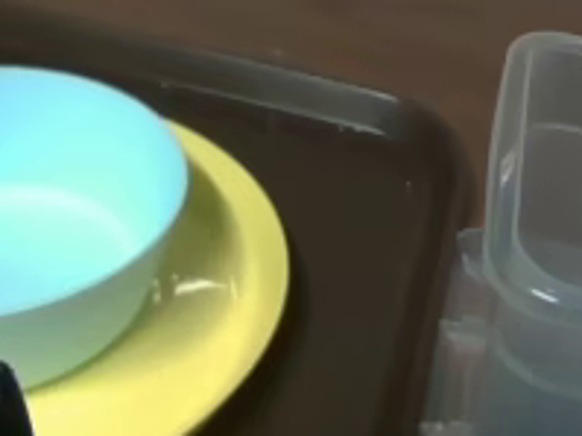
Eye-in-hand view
Input: Depth of pixel (367, 285) from the viewer?
Output: 34.9 centimeters
Input: Depth of pixel (276, 337) from the viewer?
Output: 32.7 centimeters
Input: Depth of pixel (367, 241) from the viewer?
Output: 36.8 centimeters
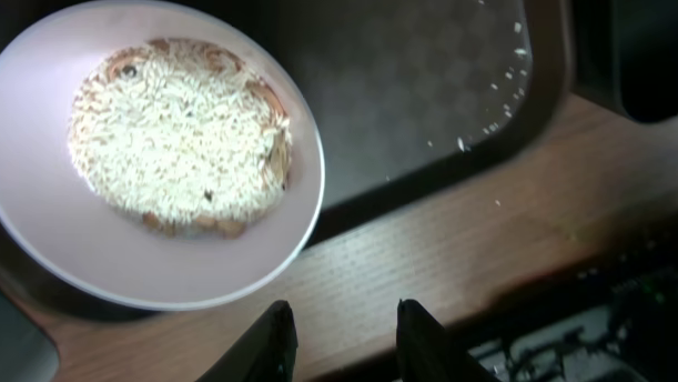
Input: Depth of pixel (345, 177) from the viewer?
Output: 19.4 centimeters
Input: Depth of pixel (517, 150) from the viewer?
Output: 19.2 centimeters
Input: Depth of pixel (556, 283) from the viewer?
Output: 25.2 centimeters
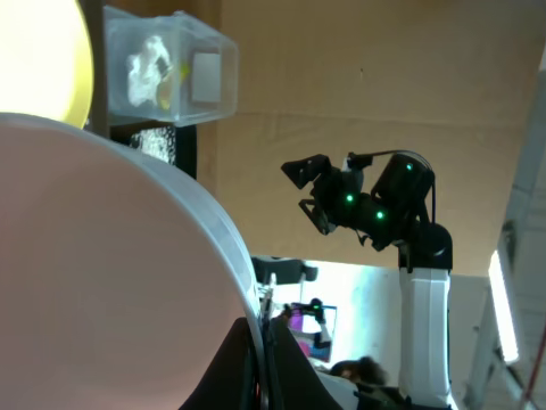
Input: Depth of pixel (385, 290) from the viewer?
Output: 315.5 centimeters
Input: Depth of pixel (170, 44) from the viewer?
Output: 45.5 centimeters
Input: Depth of pixel (10, 357) from the viewer?
Output: 13.7 centimeters
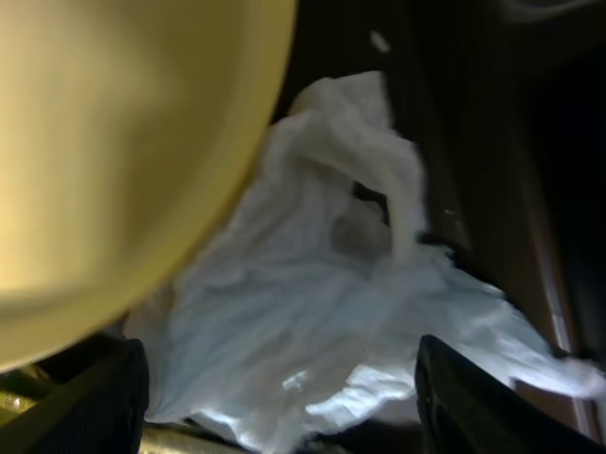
Input: Depth of pixel (243, 368) from the viewer?
Output: 9.4 centimeters
Input: Depth of pixel (5, 59) from the viewer?
Output: 9.8 centimeters
Input: Depth of pixel (150, 284) from the viewer?
Output: 9.0 centimeters
